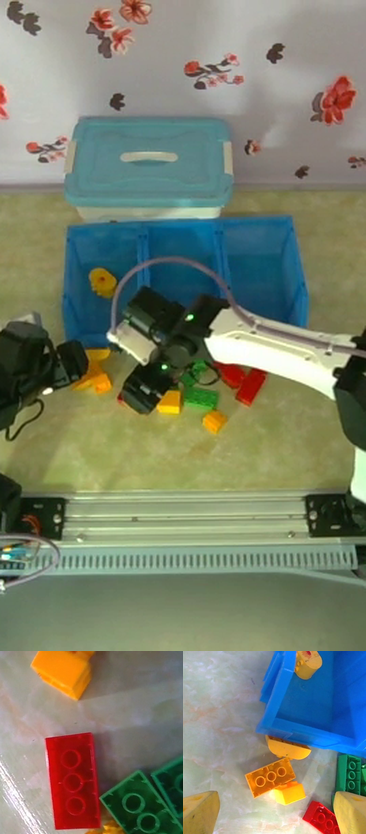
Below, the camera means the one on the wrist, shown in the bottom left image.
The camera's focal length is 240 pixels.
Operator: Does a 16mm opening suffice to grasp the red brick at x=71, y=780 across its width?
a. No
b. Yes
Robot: a
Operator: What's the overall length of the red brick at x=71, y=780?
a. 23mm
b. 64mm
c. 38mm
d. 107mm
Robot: b
